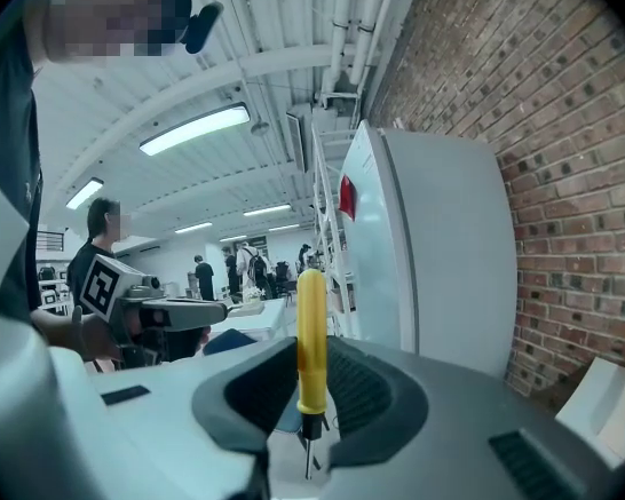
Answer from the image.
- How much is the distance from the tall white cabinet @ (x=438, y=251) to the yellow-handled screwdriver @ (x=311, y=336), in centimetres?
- approx 44 centimetres
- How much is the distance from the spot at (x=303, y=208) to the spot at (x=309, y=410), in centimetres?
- approx 364 centimetres
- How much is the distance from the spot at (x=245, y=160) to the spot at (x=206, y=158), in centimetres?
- approx 61 centimetres
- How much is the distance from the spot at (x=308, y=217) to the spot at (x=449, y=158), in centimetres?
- approx 328 centimetres
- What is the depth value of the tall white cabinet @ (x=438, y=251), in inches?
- About 15 inches from the camera.
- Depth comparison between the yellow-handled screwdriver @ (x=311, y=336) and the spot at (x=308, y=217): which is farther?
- The spot at (x=308, y=217) sits farther back.
